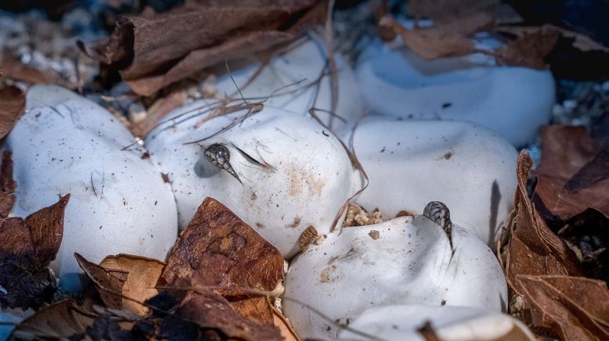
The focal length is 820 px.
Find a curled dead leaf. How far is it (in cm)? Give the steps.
Position in the image: (534, 239)
Edges: (518, 156), (543, 274)
Size in pixels = √((543 − 518)² + (274 − 156)²) = 121 px
True size ≈ 1.6 cm
Depth = focal length × true size ÷ size in pixels = 820 × 1.6 ÷ 121 = 10.8 cm
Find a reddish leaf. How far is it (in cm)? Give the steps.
Position in the image: (205, 59)
Edges: (130, 86), (291, 34)
Size in pixels = √((291 − 130)² + (86 − 34)²) = 169 px
True size ≈ 2.7 cm
Depth = focal length × true size ÷ size in pixels = 820 × 2.7 ÷ 169 = 13.1 cm
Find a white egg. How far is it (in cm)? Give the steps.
Position in the image: (255, 170)
Edges: (145, 138), (351, 195)
Size in pixels = √((351 − 145)² + (195 − 138)²) = 214 px
True size ≈ 3.0 cm
Depth = focal length × true size ÷ size in pixels = 820 × 3.0 ÷ 214 = 11.5 cm
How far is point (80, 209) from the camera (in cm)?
10.8
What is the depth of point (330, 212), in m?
0.12
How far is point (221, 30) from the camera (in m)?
0.13
